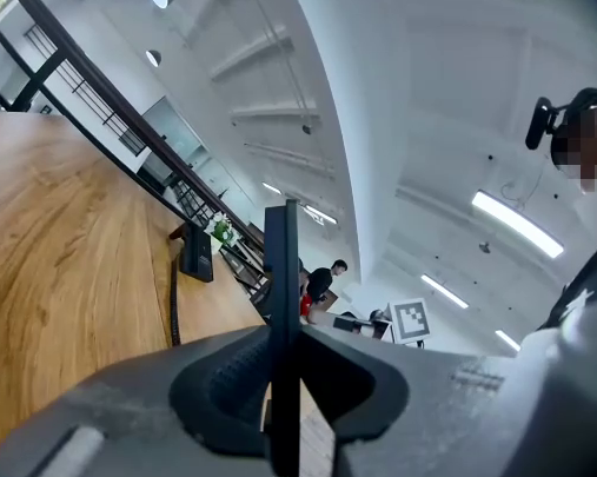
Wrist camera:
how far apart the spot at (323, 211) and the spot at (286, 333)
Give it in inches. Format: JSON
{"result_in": 205.6}
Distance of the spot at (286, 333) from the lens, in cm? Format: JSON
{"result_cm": 9.9}
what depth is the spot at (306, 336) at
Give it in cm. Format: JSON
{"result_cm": 9.5}
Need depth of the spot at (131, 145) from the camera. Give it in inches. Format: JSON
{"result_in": 120.0}
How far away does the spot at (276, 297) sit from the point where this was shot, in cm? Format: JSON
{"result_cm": 10.3}
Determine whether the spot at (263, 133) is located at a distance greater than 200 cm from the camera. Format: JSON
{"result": true}
